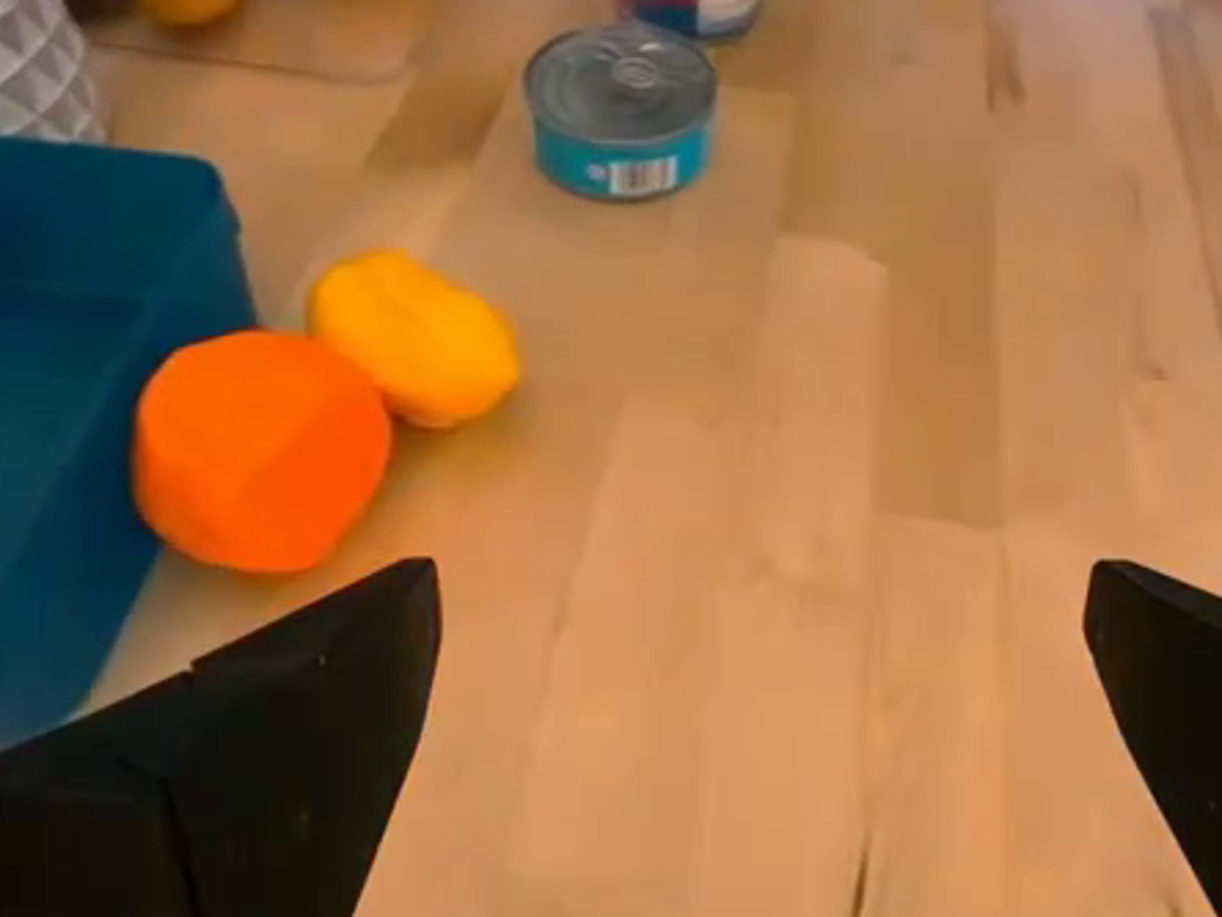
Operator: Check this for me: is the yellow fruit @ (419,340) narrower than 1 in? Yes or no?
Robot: no
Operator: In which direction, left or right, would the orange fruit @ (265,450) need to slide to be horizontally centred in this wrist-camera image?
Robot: right
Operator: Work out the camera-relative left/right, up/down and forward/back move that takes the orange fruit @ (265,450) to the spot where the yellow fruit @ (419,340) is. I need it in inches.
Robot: right by 1.3 in, up by 1.5 in, forward by 1.7 in
